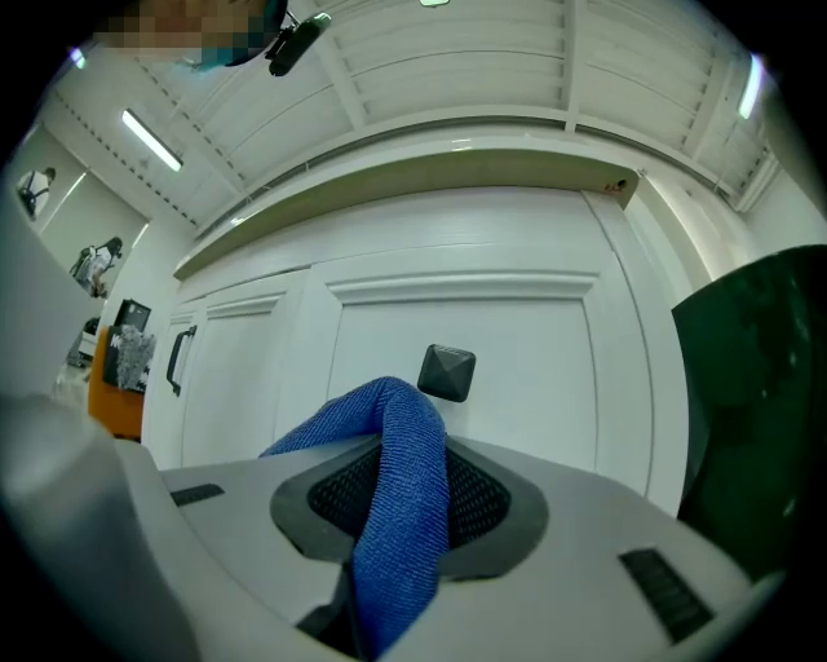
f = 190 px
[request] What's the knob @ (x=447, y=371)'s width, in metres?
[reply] My estimate is 0.029m.
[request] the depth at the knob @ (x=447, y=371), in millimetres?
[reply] It's 105mm away.
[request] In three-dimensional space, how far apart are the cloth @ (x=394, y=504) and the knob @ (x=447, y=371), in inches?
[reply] Roughly 2.7in.
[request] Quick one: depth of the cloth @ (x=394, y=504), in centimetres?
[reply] Looks like 6.5cm.
